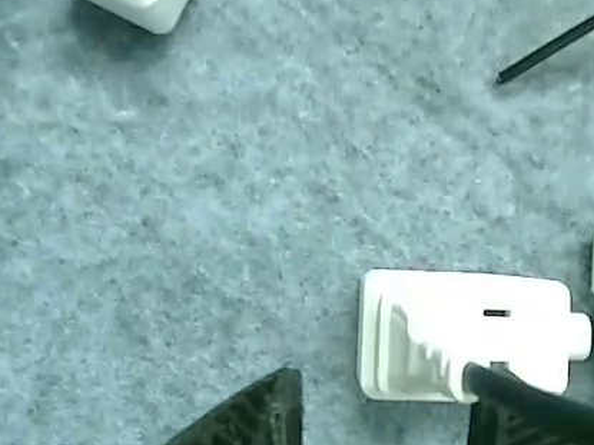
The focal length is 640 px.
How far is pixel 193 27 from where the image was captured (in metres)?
0.171

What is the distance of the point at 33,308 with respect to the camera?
0.565 ft

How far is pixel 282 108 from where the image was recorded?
0.168 meters

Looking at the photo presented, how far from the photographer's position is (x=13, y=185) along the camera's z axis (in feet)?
0.569

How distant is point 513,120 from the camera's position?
16.3 cm

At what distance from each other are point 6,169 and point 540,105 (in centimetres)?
13.7

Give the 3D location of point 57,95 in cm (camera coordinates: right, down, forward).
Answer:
(-6.0, -3.2, 17.3)

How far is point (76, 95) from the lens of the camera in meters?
0.173

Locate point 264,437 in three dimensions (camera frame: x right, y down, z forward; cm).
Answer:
(-0.5, 3.6, 10.7)

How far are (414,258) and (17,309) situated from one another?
10.2cm

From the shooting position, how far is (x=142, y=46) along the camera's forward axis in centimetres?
17.2

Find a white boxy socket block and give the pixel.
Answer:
[458,325]

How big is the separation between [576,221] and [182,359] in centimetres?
10.7

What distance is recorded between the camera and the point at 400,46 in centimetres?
16.6

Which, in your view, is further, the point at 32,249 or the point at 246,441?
the point at 32,249

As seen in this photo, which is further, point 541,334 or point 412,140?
point 412,140

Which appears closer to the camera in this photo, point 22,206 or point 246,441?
point 246,441

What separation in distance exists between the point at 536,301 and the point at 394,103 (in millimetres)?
61
